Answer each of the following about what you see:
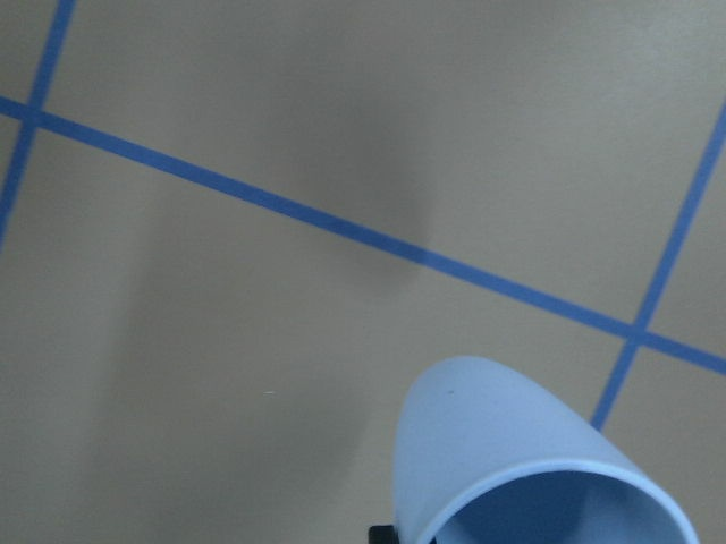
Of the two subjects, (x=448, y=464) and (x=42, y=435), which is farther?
(x=42, y=435)

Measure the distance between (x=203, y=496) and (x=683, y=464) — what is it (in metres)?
0.290

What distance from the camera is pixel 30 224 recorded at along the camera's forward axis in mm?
282

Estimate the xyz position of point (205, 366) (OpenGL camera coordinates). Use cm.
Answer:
(-8.9, -5.2, -29.8)

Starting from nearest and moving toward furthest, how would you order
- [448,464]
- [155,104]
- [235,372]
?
1. [448,464]
2. [155,104]
3. [235,372]

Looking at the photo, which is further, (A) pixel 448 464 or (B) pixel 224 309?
(B) pixel 224 309

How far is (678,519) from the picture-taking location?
0.157 m

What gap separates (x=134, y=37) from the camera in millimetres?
273

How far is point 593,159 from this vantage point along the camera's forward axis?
0.965 ft

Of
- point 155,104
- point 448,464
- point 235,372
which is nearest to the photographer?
point 448,464

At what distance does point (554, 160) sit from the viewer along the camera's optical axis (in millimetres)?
293

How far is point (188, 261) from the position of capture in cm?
29.0

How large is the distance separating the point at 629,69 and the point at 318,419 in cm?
26.2

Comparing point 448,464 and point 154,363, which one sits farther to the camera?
point 154,363

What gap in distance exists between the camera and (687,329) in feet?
1.020

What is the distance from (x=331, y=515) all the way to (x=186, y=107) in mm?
246

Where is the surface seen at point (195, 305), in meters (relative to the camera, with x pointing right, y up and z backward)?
(-0.093, -0.017, -0.293)

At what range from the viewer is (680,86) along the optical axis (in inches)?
11.48

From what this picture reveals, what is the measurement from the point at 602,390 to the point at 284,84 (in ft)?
0.829

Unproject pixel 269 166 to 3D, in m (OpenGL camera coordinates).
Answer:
(-0.051, 0.059, -0.285)

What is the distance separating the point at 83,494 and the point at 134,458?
37 millimetres

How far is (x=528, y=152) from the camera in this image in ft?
0.957

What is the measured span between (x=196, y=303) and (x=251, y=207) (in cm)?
6.1
